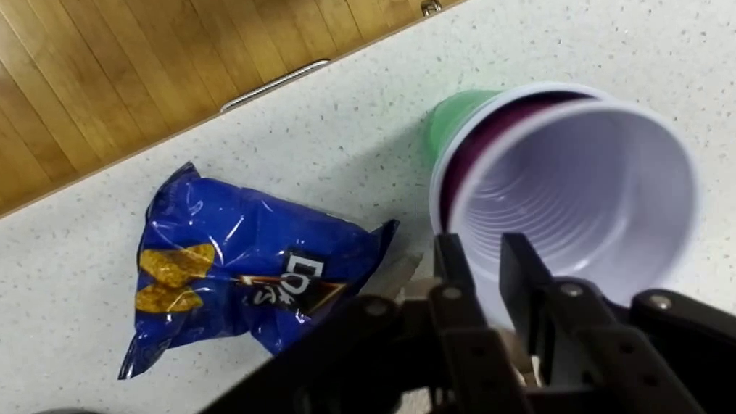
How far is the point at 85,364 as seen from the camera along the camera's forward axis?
1.197ft

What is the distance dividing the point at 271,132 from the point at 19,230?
0.545 ft

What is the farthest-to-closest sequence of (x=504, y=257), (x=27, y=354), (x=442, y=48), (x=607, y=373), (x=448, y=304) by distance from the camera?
(x=27, y=354), (x=442, y=48), (x=504, y=257), (x=448, y=304), (x=607, y=373)

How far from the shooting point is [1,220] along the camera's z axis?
32.6 cm

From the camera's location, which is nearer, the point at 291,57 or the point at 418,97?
the point at 418,97

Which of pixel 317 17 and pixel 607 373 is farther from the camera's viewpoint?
pixel 317 17

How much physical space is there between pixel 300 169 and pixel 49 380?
0.754 feet

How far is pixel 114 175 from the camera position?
1.053ft

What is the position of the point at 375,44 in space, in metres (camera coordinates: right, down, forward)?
(0.005, -0.092, 0.302)

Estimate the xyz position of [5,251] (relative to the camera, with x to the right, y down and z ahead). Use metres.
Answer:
(-0.223, 0.028, 0.335)

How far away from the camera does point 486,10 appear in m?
0.298

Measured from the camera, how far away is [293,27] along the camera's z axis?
114.1 centimetres

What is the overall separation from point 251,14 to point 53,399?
0.929 m

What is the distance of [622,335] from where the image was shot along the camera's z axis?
0.100 m

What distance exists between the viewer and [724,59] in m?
0.315

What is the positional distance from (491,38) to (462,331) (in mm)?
239

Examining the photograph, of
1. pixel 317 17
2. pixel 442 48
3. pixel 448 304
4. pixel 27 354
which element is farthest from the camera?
pixel 317 17

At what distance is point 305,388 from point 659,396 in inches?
2.31

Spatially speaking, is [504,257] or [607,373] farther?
[504,257]

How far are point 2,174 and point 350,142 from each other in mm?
1251

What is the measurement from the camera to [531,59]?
0.309m

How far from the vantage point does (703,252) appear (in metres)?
0.361

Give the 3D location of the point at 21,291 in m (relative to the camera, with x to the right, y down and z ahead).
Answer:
(-0.220, 0.054, 0.344)
